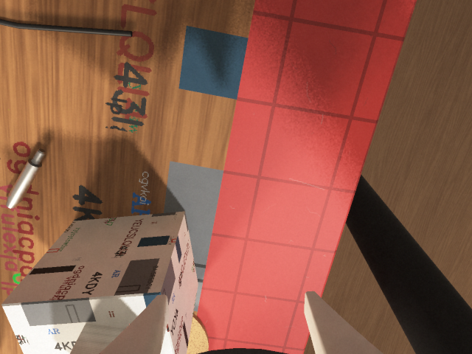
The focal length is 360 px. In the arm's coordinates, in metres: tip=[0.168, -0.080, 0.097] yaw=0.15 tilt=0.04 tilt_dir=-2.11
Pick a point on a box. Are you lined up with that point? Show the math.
Box: pixel (107, 282)
Going straight down, the gripper lands at: (238, 188)
Error right in the picture ≈ -0.070 m
Error up in the picture ≈ -0.020 m
Picture right, in the arm's axes = (cos(yaw), sin(yaw)) = (cos(0.15), sin(0.15)) = (0.989, 0.149)
Picture up, in the arm's axes = (-sin(yaw), cos(yaw)) = (-0.149, 0.989)
Move = error right × picture right + error up × picture up = -0.070 × (0.989, 0.149) + (-0.020) × (-0.149, 0.989) = (-0.066, -0.030) m
New position = tip + move = (0.168, -0.080) + (-0.066, -0.030) = (0.102, -0.110) m
Length of the move = √((-0.066)² + (-0.030)²) = 0.072 m
Lined up (within 0.02 m)? 0.072 ≥ 0.02, so no
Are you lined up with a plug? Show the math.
Plug: pixel (25, 179)
Going straight down, the gripper lands at: (238, 188)
Error right in the picture ≈ -0.144 m
Error up in the picture ≈ 0.014 m
Picture right, in the arm's axes = (cos(yaw), sin(yaw)) = (cos(0.15), sin(0.15)) = (0.989, 0.149)
Picture up, in the arm's axes = (-sin(yaw), cos(yaw)) = (-0.149, 0.989)
Move = error right × picture right + error up × picture up = -0.144 × (0.989, 0.149) + 0.014 × (-0.149, 0.989) = (-0.145, -0.008) m
New position = tip + move = (0.168, -0.080) + (-0.145, -0.008) = (0.023, -0.088) m
Length of the move = √((-0.145)² + (-0.008)²) = 0.145 m
Lined up (within 0.02 m)? 0.145 ≥ 0.02, so no
